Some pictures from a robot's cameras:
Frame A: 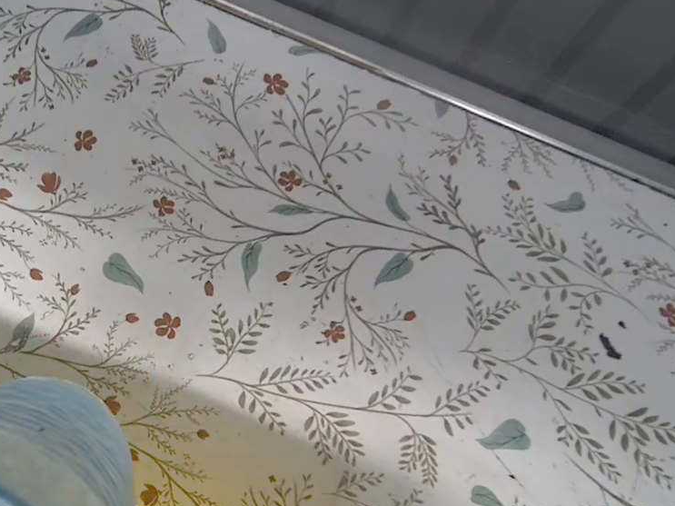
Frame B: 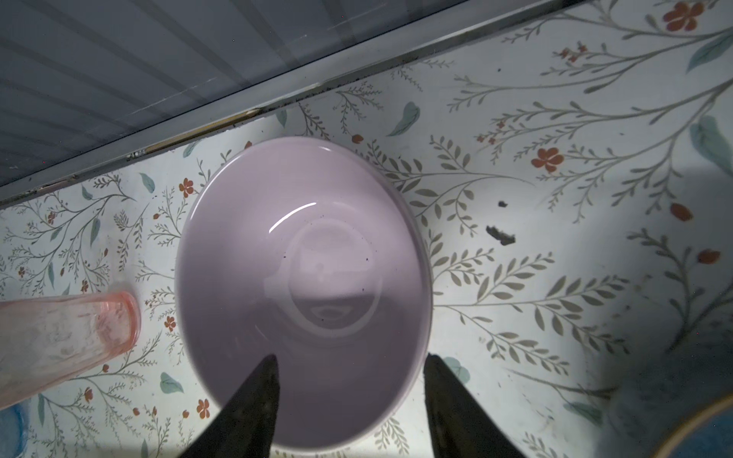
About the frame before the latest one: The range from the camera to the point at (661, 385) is 458 mm.
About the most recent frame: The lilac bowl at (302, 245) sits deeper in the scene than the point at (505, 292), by 49 mm.
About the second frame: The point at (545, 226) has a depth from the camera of 154 mm.
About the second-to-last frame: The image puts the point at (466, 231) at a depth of 468 mm.
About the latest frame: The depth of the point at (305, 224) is 208 mm.
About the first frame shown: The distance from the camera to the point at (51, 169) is 398 mm.
